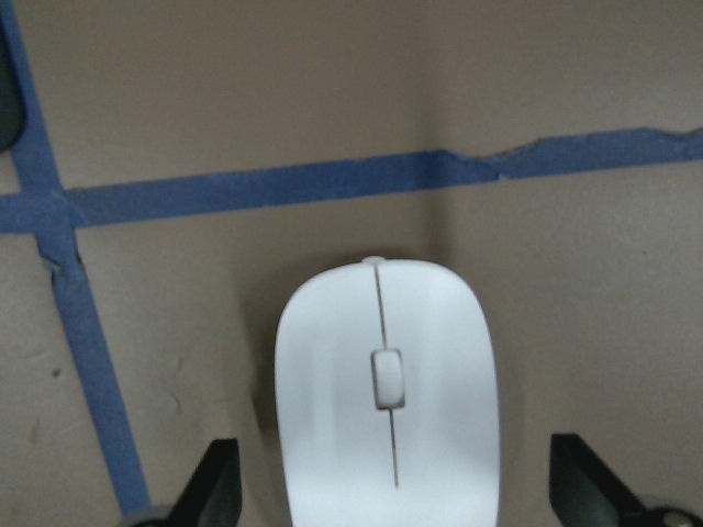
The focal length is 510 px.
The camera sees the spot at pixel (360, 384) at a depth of 12.8 cm.
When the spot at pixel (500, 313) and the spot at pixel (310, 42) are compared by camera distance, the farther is the spot at pixel (500, 313).
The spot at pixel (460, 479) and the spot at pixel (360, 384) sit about 3.9 cm from each other.
